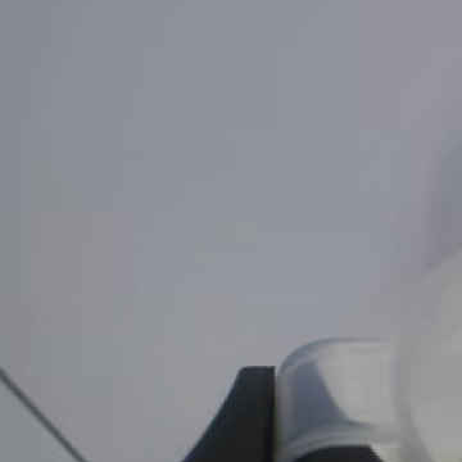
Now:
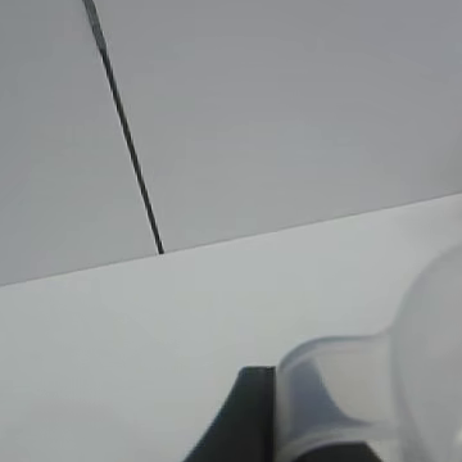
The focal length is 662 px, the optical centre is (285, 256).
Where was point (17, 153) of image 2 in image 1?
out of view
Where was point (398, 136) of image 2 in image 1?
[327, 307]
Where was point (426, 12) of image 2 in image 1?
[301, 197]
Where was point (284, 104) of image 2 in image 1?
[203, 335]
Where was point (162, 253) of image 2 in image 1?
out of view
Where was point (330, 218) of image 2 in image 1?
hidden
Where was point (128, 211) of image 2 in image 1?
out of view
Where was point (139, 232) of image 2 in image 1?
out of view
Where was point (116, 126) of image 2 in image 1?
[42, 436]
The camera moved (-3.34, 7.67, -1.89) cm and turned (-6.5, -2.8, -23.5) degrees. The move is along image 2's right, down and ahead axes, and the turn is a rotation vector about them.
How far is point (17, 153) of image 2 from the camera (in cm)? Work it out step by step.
In image 1: out of view, so can't triangulate
Depth by eye ≈ 38.9 cm
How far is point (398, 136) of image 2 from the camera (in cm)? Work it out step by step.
In image 1: (327, 307)
Lens distortion: small
Without the rotation = (327, 307) rotated by (6.5, 2.8, 23.5) degrees = (350, 253)
Disparity in y = 253 − 136 = 117 px
Pixels from centre = 253 − 256 = -3 px
Depth = (focal length × move down − pixels from centre × move ahead) / disparity = (662 × 7.67 − (-3) × (-1.89)) / 117 = (5077.54 − 5.67) / 117 = 5071.87 / 117 = 43.3 cm
